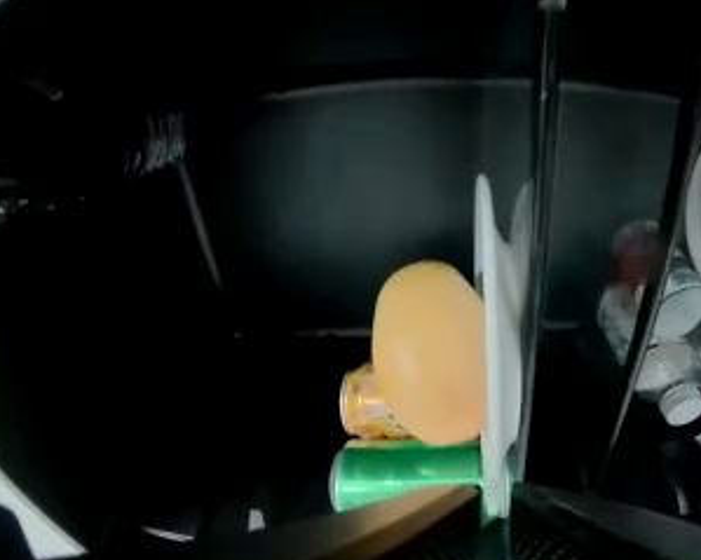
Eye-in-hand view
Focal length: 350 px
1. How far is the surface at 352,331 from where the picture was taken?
Roughly 45.8 centimeters
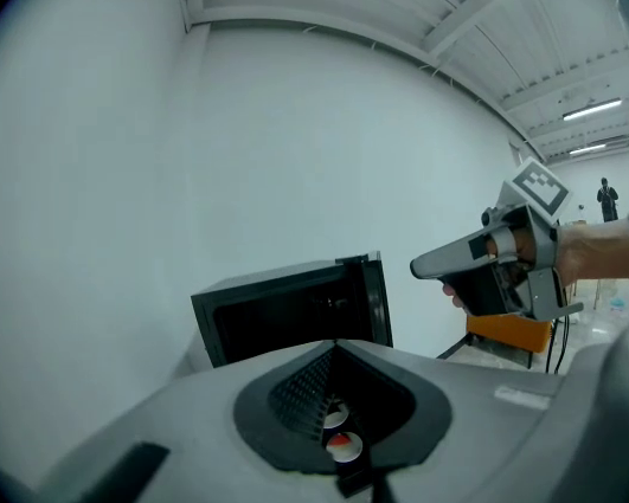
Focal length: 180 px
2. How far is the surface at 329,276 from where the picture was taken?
Roughly 40.2 centimeters
